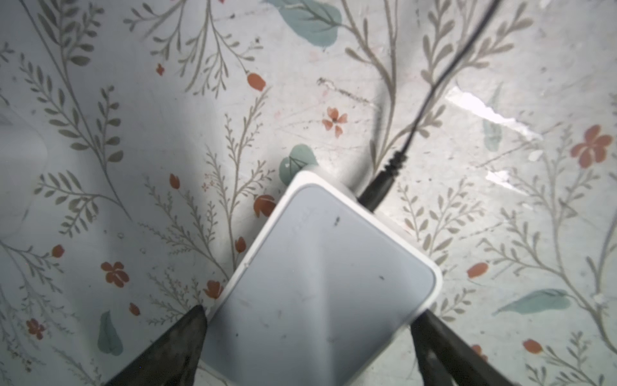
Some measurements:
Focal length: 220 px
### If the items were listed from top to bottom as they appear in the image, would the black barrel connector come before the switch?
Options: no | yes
yes

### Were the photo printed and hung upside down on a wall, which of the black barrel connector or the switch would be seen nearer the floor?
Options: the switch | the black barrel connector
the black barrel connector

